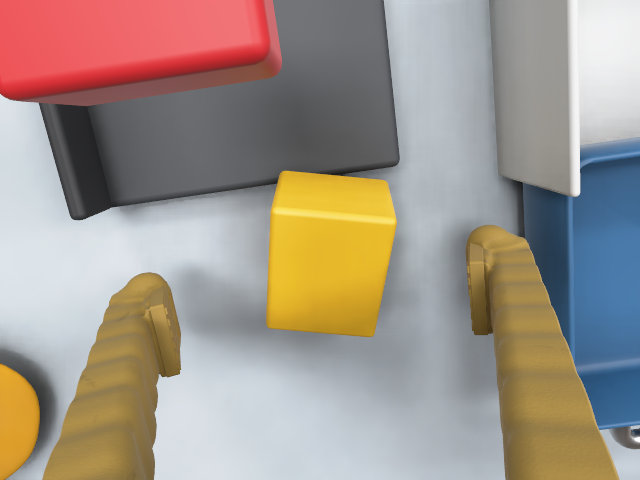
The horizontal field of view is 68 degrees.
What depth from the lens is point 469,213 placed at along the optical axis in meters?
0.268

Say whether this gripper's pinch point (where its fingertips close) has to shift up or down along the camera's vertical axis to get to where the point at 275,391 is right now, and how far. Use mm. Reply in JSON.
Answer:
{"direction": "down", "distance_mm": 72}

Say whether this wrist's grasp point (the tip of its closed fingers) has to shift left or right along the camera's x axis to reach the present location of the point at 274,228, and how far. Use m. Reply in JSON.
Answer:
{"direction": "left", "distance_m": 0.020}

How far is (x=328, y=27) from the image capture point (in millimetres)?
227

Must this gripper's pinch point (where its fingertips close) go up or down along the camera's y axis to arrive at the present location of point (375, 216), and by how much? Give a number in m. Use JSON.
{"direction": "up", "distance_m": 0.034}

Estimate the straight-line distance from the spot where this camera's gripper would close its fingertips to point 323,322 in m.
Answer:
0.018

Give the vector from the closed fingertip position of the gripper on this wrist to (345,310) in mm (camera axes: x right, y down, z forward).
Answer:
(12, 11, -2)

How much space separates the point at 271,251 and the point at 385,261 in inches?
2.06

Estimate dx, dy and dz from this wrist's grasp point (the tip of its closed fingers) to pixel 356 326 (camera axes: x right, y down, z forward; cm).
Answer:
(1.8, 2.0, 0.3)

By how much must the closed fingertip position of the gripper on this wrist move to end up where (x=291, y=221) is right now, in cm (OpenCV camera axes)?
(-1.2, -3.1, -2.7)

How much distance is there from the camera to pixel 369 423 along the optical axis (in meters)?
0.301

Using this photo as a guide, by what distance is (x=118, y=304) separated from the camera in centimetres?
20.6

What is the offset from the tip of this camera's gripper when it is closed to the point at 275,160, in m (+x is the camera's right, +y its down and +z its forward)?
(-0.023, -0.064, 0.010)

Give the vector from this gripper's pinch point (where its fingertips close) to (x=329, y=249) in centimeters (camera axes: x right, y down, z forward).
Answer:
(0.4, -1.9, -2.0)

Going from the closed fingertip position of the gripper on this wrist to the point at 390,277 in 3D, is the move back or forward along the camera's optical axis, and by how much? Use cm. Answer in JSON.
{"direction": "forward", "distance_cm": 4.4}

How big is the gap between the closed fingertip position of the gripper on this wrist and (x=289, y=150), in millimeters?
72

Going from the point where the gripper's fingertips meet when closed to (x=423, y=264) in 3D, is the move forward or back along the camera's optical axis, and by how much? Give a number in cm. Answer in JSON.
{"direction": "forward", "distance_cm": 4.2}

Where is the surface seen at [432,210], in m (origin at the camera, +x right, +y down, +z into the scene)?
(0.064, -0.017, 0.267)

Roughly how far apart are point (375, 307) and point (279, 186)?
0.074 metres

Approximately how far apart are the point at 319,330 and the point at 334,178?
0.252 feet
